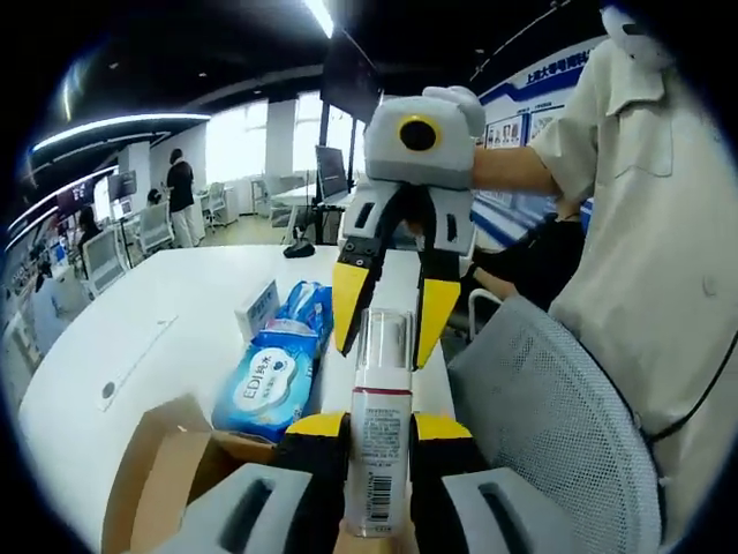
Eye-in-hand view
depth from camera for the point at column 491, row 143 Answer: 233.6 centimetres.
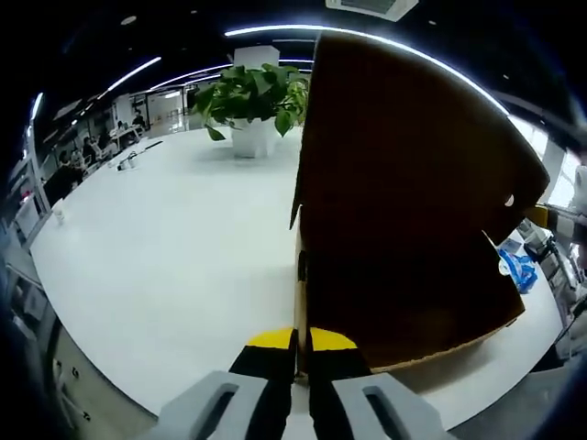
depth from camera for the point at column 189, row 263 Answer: 23.9 centimetres.
